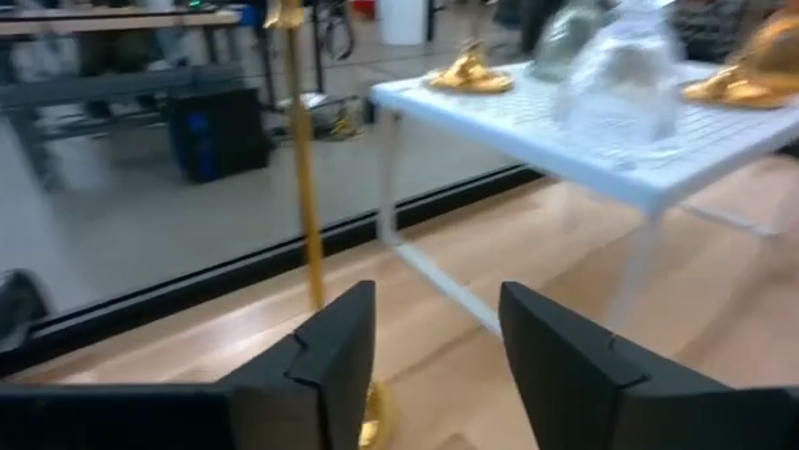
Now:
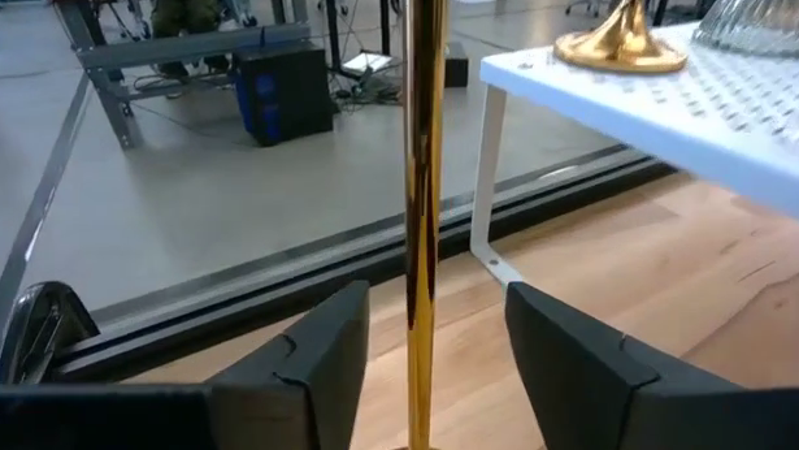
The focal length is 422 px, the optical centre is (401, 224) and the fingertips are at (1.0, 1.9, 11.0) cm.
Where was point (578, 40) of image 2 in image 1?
[442, 72]
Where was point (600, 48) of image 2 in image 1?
[456, 77]
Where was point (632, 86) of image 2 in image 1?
[479, 103]
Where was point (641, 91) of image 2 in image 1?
[486, 106]
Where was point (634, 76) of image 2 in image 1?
[480, 96]
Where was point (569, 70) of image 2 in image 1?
[436, 93]
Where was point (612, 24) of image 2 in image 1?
[464, 60]
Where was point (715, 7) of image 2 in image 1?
[541, 50]
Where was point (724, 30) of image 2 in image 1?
[547, 64]
